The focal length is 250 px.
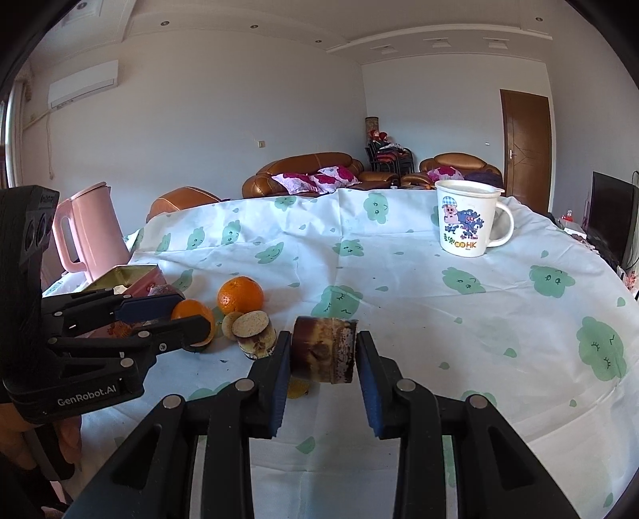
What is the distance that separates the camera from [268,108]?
2589 millimetres

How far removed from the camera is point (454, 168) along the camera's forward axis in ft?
9.981

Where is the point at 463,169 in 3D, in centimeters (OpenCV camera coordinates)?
(208.8, -158.1, 297.3)

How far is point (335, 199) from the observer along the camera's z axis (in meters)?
0.432

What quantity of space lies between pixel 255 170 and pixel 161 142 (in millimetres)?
1224

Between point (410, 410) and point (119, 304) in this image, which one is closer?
point (410, 410)

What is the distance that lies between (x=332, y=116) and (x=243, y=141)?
67.82 inches

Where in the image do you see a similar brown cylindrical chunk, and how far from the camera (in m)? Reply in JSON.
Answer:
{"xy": [324, 349], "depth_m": 0.106}

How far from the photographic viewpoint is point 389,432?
0.209ft

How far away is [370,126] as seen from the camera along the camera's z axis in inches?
158.75

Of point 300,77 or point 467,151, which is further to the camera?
point 467,151

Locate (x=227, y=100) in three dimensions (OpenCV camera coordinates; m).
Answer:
(-1.120, -2.043, 2.166)

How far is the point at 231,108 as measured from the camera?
2247 millimetres

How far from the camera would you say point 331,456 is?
10.9 cm

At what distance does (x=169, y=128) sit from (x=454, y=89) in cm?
417.5

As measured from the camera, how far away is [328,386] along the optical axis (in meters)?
0.154

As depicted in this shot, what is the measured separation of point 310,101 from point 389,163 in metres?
1.637

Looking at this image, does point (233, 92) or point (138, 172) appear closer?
point (138, 172)
